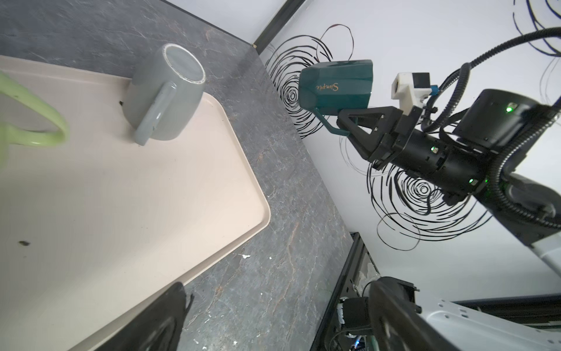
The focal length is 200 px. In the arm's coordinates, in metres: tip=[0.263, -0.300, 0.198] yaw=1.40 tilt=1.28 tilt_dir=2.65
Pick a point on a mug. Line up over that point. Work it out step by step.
Mug: at (166, 87)
Spot straight below the gripper: (143, 316)
Gap right in the picture ~ -0.080 m (measured in the arm's xy plane; from this camera angle, the point appears right of the landing spot)
Gap up in the picture ~ 0.195 m
Picture right, in the arm's axes = (cos(yaw), sin(yaw)) = (cos(1.40), sin(1.40)) = (0.170, 0.985)
Picture up, in the arm's axes = (-sin(yaw), cos(yaw)) = (-0.985, 0.170)
Move = gap right * picture right + gap up * picture up = -0.080 * (0.170, 0.985) + 0.195 * (-0.985, 0.170) = (-0.206, -0.046) m
New position = tip + move = (0.263, -0.300) + (-0.206, -0.046) = (0.057, -0.346) m
Length of the move = sqrt((-0.206)**2 + (-0.046)**2) = 0.211 m
Already lined up (within 0.02 m)? 0.211 >= 0.02, so no
